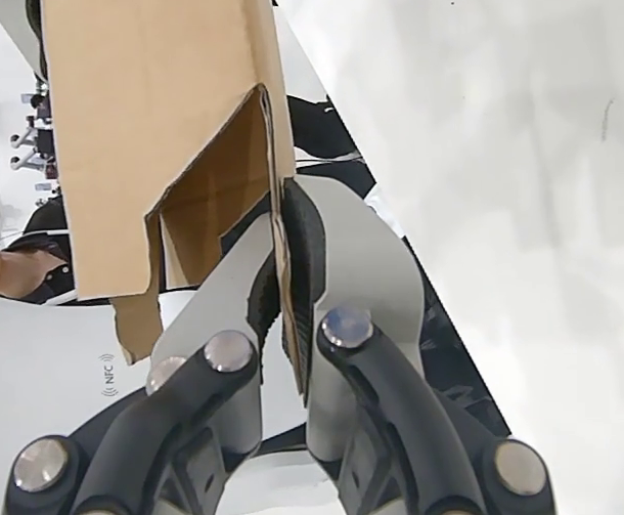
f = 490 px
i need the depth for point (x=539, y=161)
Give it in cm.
Its depth is about 23.9 cm.
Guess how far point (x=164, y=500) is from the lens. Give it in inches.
About 2.7 in from the camera.
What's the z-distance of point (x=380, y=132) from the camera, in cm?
34.9 cm, roughly.
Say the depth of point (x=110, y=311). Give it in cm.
It's roughly 45.8 cm from the lens.
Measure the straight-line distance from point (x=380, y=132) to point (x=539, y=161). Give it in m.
approx 0.134 m
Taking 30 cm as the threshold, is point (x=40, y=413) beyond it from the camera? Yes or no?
yes
